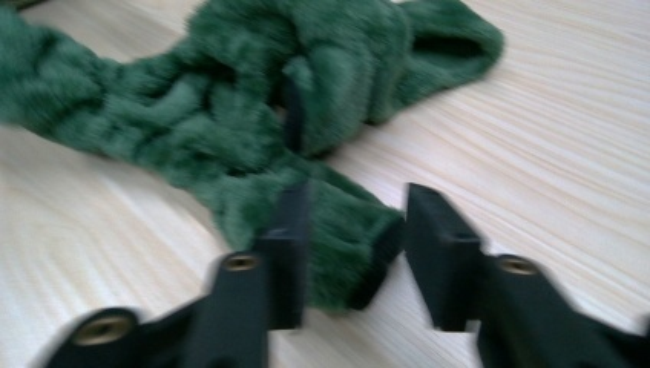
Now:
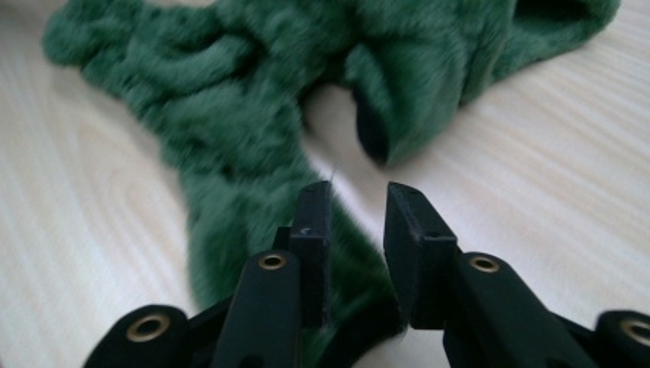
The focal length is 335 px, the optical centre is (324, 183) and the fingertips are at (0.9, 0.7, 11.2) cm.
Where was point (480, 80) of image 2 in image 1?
[385, 94]
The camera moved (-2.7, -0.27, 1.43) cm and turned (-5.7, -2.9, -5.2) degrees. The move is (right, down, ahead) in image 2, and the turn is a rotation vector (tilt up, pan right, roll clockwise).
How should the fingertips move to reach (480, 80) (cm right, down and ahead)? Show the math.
Match in image 1: (385, 94)
Lens distortion: small
Without the rotation = (385, 94) rotated by (5.7, 2.9, 5.2) degrees = (415, 63)
Parallax in x = 415 - 480 = -65 px
Pixels from centre = 415 - 324 = 91 px
Depth = (focal length × move right - pixels from centre × move ahead) / parallax = (335 × (-2.7) - 91 × 1.43) / (-65) = (-904.5 - 130.13) / (-65) = -1034.63 / (-65) = 15.9 cm
Right of the camera = (x - centre x) × depth / focal length = (480 - 324) × 15.9 / 335 = 7.4 cm
Down from the camera = (y - centre y) × depth / focal length = (80 - 183) × 15.9 / 335 = -4.9 cm
From the fingertips = (right, down, depth) - fingertips = (7.4, -4.9, 15.9) - (0.9, 0.7, 11.2) = (6.5, -5.6, 4.7) cm
Between the fingers? no
